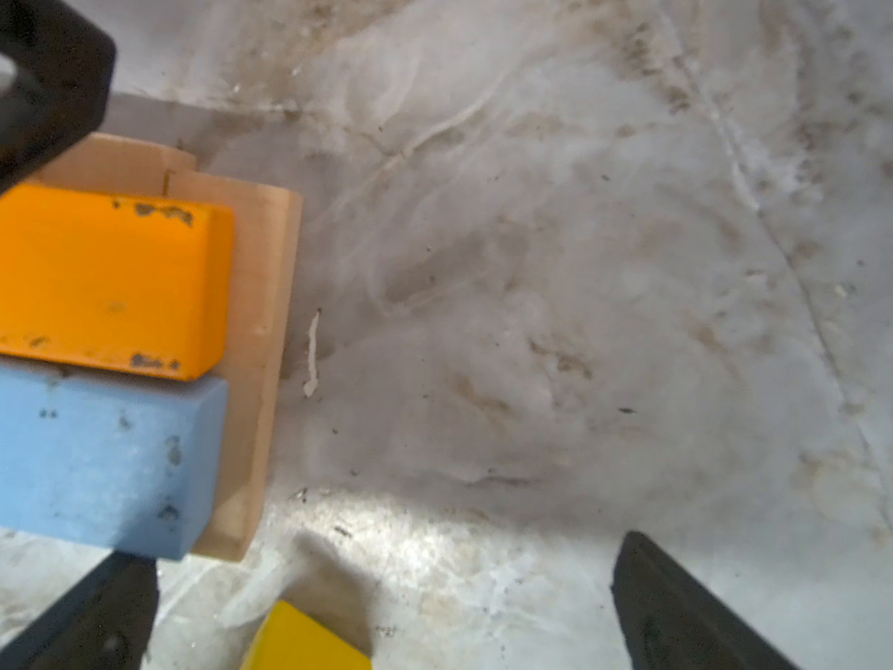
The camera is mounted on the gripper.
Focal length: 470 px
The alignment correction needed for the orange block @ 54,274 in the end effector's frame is 5.6 centimetres to the left and 5.4 centimetres up.
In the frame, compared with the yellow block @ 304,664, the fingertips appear higher.
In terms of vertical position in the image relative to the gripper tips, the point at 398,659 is further down.
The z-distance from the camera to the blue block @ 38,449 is 8.4 centimetres.
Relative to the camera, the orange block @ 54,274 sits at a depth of 8.1 centimetres.
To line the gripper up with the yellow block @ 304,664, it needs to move 1.7 centimetres to the left.
